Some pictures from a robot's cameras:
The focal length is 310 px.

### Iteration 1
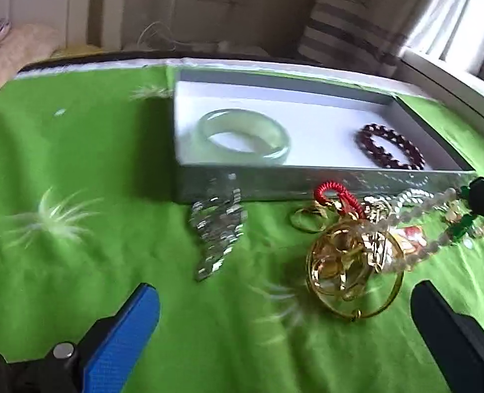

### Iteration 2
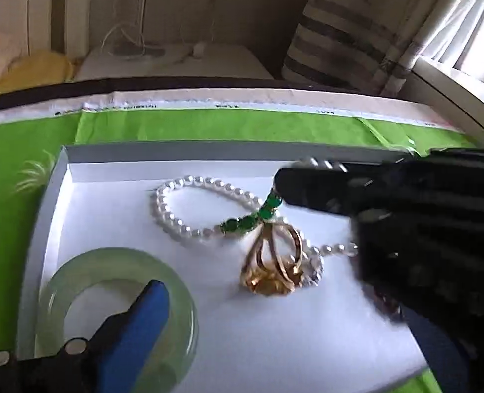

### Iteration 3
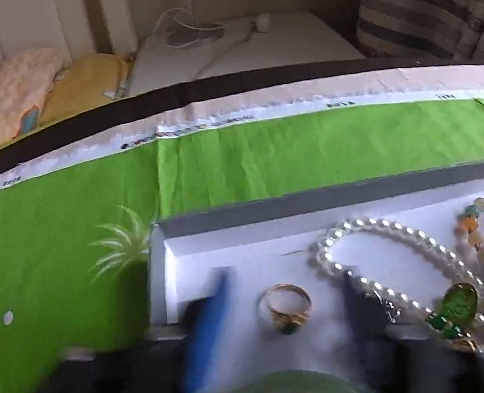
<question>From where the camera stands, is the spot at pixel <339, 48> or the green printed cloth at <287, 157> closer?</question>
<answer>The green printed cloth at <287, 157>.</answer>
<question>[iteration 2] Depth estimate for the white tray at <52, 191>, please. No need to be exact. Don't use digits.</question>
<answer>Sixteen centimetres.</answer>
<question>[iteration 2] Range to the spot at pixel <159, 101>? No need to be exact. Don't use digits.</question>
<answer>Thirty-one centimetres.</answer>
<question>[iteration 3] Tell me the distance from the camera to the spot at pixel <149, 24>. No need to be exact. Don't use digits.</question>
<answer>Seventy-eight centimetres.</answer>
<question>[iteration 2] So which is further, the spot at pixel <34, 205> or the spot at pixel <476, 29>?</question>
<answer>The spot at pixel <476, 29>.</answer>
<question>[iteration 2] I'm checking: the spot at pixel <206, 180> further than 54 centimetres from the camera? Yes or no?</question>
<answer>No.</answer>
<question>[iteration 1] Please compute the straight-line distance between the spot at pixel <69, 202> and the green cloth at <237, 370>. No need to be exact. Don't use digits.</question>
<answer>Fifteen centimetres.</answer>
